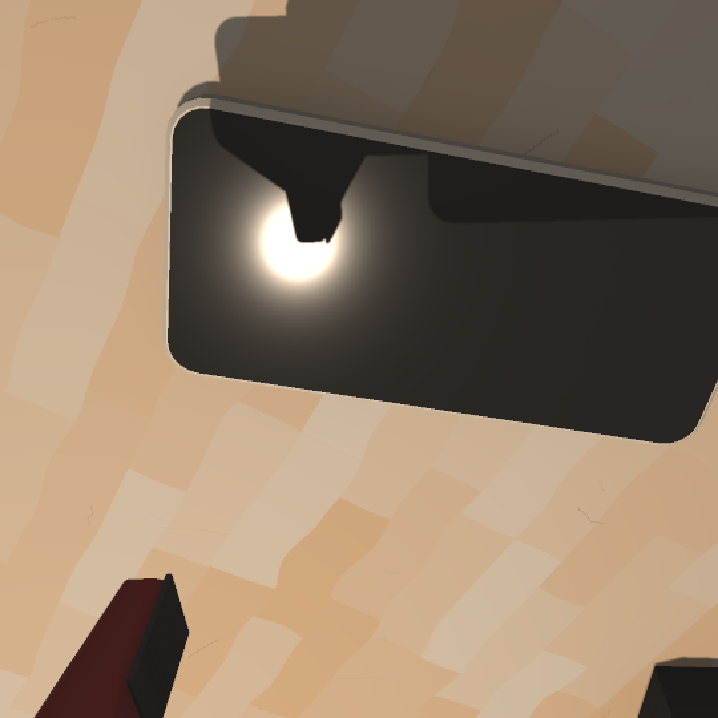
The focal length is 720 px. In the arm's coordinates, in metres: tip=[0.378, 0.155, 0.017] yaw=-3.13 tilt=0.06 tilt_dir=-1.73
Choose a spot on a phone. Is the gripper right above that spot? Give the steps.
Phone: pixel (450, 274)
Spot straight below the gripper: (460, 332)
Error right in the image ≈ -0.003 m
Error up in the image ≈ 0.017 m
Image right, in the arm's axes = (cos(yaw), sin(yaw)) = (cos(-3.13), sin(-3.13)) = (-1.000, -0.012)
Image up, in the arm's axes = (-sin(yaw), cos(yaw)) = (0.012, -1.000)
Move = error right · image right + error up · image up = -0.003 · (-1.000, -0.012) + 0.017 · (0.012, -1.000) = (0.003, -0.017) m
Goal = tip + move = (0.378, 0.155) + (0.003, -0.017) = (0.381, 0.138) m
Length of the move = √(0.003² + (-0.017)²) = 0.017 m
Lined up (within 0.02 m)? 0.017 < 0.02, so yes
